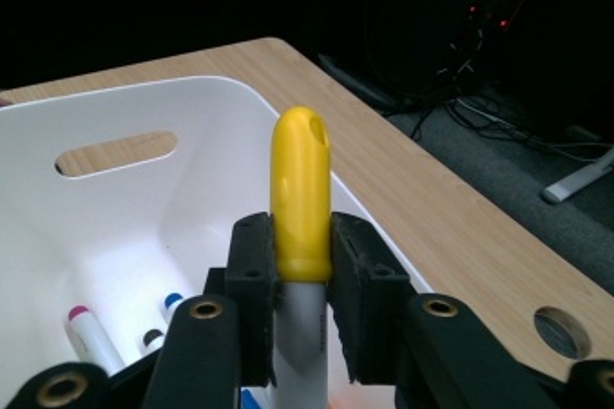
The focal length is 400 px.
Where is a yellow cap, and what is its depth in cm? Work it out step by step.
Position in the image: (301, 194)
Opposite edges: (270, 194), (330, 194)
Span in the image = 330 - 270 = 60 px
True span ≈ 1.7 cm
Depth = focal length * true span / span in the image = 400 * 1.7 / 60 = 11.3 cm
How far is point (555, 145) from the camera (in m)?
1.728
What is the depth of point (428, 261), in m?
0.379
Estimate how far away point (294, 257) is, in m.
0.097
